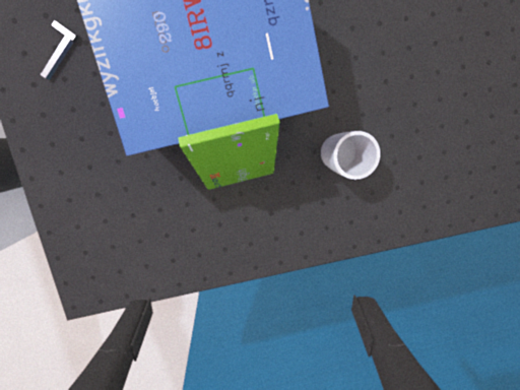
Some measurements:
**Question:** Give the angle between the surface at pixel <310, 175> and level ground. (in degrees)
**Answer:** Roughly 0 degrees.

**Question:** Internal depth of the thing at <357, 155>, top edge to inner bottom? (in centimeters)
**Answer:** Roughly 4.0 centimetres.

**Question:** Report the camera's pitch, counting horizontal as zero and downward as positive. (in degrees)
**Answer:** Roughly 78 degrees.

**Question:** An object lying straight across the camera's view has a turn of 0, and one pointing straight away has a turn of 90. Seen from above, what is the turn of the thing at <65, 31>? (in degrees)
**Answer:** Roughly 54 degrees.

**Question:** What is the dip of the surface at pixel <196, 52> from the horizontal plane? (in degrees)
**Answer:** Roughly 0 degrees.

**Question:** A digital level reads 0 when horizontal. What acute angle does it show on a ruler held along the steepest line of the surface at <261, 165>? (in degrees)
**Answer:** Roughly 66 degrees.

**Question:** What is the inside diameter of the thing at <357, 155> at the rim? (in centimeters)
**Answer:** Roughly 3.2 centimetres.

